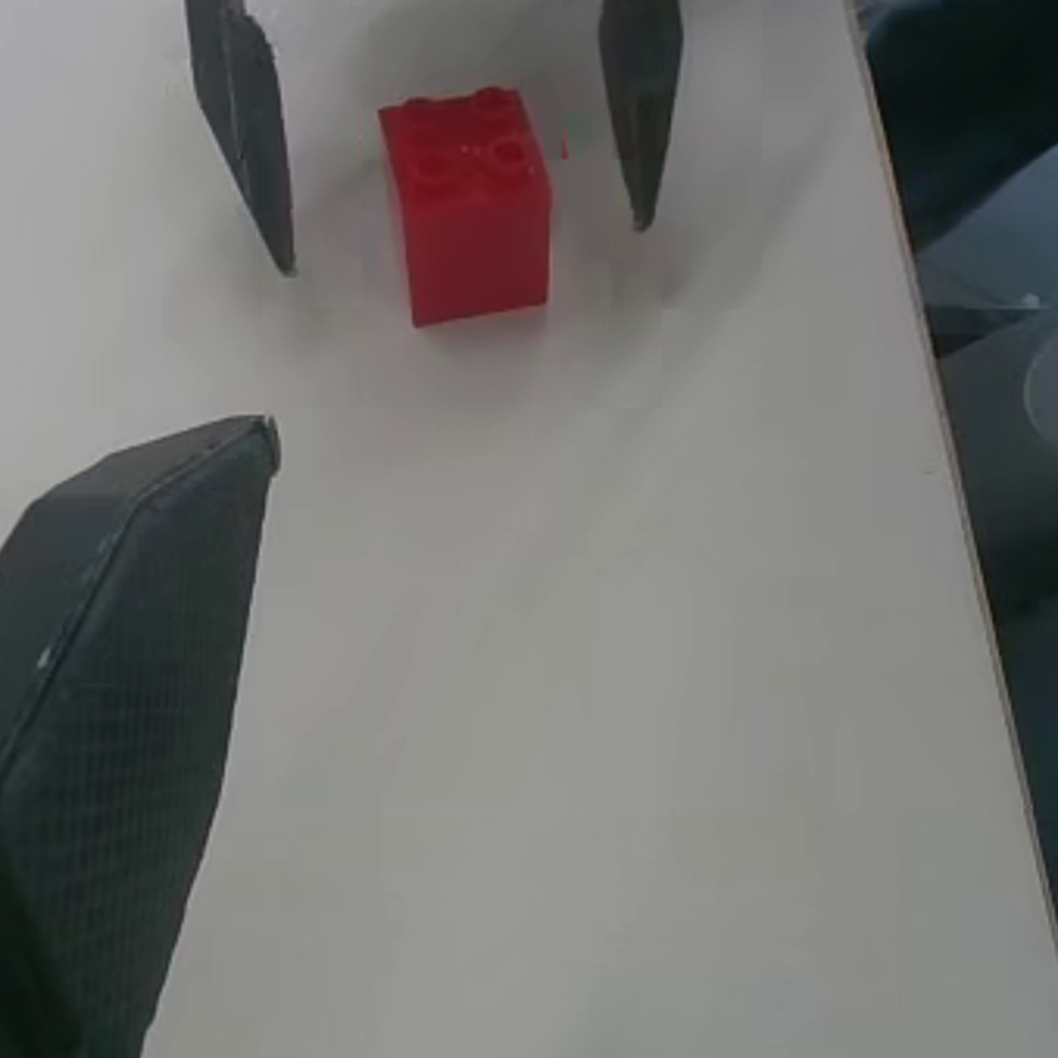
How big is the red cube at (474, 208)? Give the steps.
True size ~ 4.4 cm
Opposite edges: (457, 100), (491, 312)
Size in the image = sqrt((491 - 457)**2 + (312 - 100)**2) = 215 px
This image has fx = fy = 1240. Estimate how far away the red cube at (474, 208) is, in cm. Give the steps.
Distance = focal length * true size / size in the image = 1240 * 4.4 / 215 = 25.4 cm
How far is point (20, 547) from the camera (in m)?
0.072
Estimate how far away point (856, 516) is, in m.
0.235
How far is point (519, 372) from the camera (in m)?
0.253
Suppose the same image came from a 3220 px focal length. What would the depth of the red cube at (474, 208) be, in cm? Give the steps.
Distance = focal length * true size / size in the image = 3220 * 4.4 / 215 = 65.9 cm
